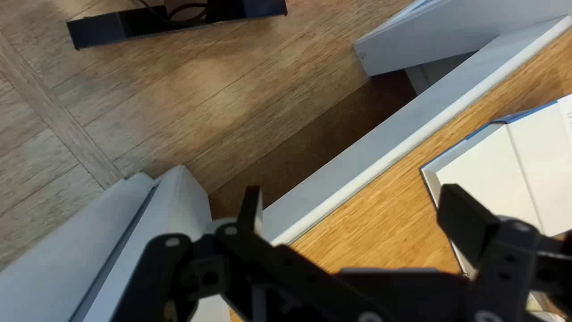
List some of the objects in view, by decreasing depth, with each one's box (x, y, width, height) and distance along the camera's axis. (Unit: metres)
black metal stand: [67, 0, 220, 50], 0.937 m
open blue book: [420, 94, 152, 142], 0.541 m

